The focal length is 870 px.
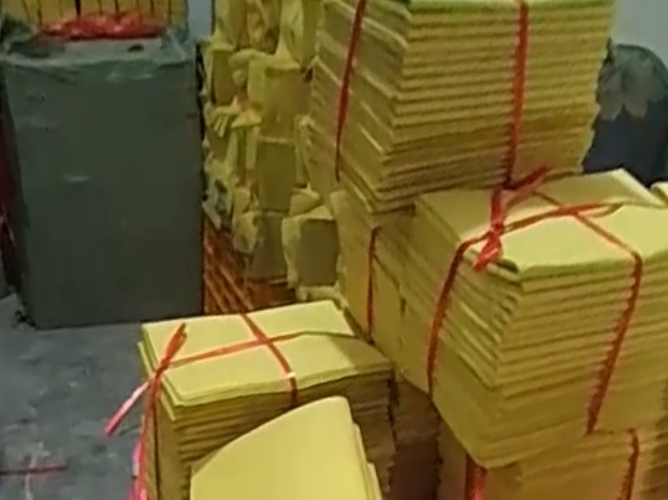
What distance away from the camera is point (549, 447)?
523 millimetres

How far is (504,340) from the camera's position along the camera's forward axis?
1.555 ft

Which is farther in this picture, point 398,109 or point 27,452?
point 27,452

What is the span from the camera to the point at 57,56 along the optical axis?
94.80 inches

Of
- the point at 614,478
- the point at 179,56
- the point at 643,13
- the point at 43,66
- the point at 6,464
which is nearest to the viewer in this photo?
the point at 614,478

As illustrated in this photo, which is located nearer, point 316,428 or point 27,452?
point 316,428

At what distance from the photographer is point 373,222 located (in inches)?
22.73

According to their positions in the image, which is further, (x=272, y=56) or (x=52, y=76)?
(x=52, y=76)

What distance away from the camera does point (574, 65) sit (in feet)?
1.830

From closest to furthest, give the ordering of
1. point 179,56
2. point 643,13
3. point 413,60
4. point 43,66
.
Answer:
1. point 413,60
2. point 643,13
3. point 179,56
4. point 43,66

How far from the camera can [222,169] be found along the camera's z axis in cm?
213.2

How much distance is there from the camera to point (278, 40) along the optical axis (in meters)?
1.861

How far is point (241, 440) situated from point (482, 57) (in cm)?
28.6

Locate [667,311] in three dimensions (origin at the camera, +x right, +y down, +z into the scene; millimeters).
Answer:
(197, 37, 510)

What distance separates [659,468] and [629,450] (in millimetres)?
34

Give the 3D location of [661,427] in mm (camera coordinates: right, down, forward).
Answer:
(213, 116, 558)

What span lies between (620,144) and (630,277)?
1.029 metres

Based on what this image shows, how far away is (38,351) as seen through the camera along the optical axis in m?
2.280

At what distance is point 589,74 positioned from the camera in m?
0.563

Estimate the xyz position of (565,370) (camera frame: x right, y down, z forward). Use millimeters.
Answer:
(134, 70, 497)

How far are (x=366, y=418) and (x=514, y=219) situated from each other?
19.2 cm

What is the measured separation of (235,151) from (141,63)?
1.496 feet

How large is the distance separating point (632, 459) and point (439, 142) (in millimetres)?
241
